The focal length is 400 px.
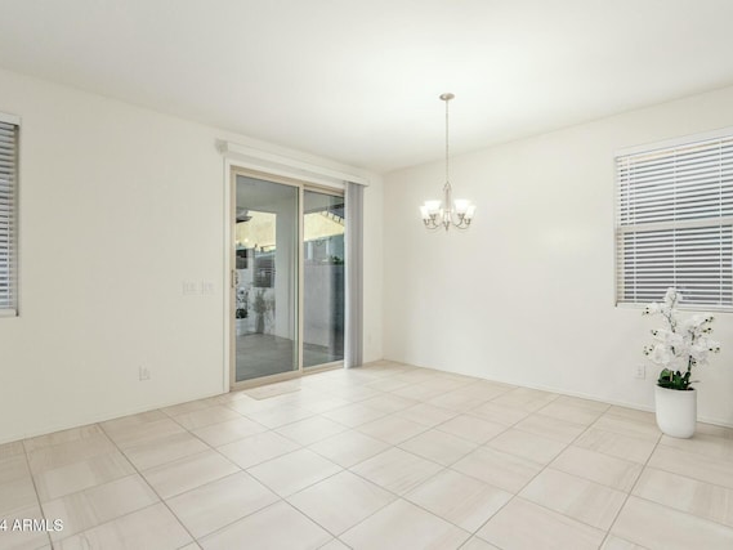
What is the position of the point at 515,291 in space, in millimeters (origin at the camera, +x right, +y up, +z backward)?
(1643, -183, -4349)

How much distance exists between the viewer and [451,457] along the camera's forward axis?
2670mm

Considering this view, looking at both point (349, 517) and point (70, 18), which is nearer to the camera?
point (349, 517)

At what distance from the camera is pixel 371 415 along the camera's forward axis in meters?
3.51

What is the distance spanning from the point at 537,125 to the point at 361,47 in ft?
7.01

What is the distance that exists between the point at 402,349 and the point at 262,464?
316 cm

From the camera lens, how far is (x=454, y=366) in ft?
16.2

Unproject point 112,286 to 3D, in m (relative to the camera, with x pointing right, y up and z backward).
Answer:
(-2.12, -0.10, -3.48)

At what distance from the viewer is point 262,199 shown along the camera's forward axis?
15.2ft

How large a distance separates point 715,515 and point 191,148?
4657mm

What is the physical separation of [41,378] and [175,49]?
8.50 ft

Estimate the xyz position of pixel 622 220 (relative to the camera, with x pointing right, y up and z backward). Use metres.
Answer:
(2.40, 0.51, -3.67)

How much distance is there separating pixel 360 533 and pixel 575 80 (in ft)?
11.0

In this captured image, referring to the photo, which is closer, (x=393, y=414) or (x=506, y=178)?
(x=393, y=414)

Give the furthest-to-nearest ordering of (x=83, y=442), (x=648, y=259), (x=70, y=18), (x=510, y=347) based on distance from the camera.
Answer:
1. (x=510, y=347)
2. (x=648, y=259)
3. (x=83, y=442)
4. (x=70, y=18)

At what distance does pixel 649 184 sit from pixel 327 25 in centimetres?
307

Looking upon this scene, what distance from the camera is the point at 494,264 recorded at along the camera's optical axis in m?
4.54

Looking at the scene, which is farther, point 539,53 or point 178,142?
point 178,142

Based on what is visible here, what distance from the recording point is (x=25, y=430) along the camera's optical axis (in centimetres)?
307

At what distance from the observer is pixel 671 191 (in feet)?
11.2

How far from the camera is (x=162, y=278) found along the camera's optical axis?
149 inches

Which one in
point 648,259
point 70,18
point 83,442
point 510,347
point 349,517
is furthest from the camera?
point 510,347

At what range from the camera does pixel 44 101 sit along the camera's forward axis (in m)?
3.17
